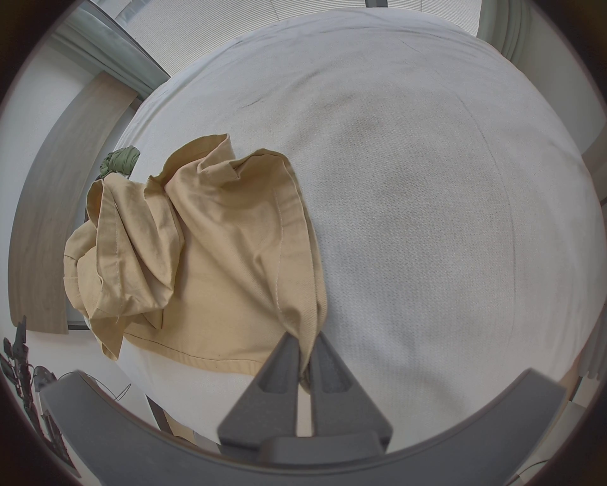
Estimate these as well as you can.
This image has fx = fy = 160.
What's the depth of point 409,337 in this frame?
9.2 centimetres
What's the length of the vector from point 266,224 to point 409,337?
13.1 centimetres
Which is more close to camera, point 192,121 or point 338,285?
point 338,285
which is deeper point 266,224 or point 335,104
point 335,104
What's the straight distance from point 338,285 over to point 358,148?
11.3 centimetres
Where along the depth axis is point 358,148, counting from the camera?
12.4 centimetres
